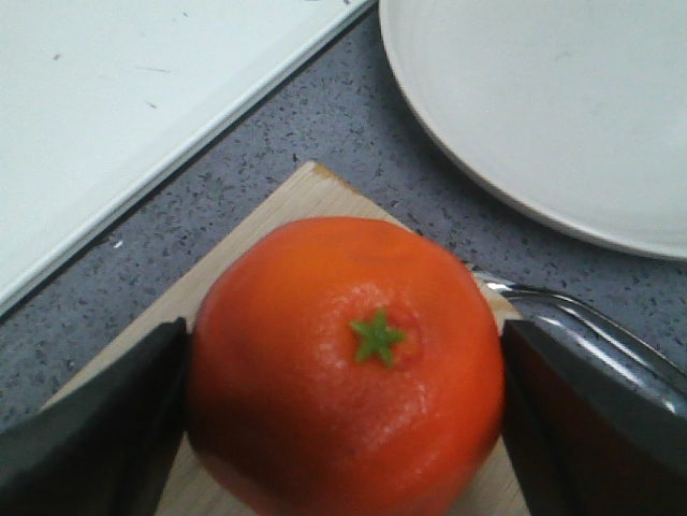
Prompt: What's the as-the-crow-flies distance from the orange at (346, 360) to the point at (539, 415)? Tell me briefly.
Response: roughly 1.4 inches

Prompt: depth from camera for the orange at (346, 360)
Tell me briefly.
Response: Maybe 3.5 inches.

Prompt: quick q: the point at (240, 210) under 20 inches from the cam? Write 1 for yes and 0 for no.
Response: 1

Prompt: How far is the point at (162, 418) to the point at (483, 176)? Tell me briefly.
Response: roughly 4.5 inches

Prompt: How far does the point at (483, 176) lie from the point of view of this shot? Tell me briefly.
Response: Close to 6.4 inches.

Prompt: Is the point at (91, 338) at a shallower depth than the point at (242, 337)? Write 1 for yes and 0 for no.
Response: 0

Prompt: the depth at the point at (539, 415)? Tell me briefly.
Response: I'd estimate 3.7 inches.

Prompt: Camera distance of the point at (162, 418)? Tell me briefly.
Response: The depth is 3.7 inches.

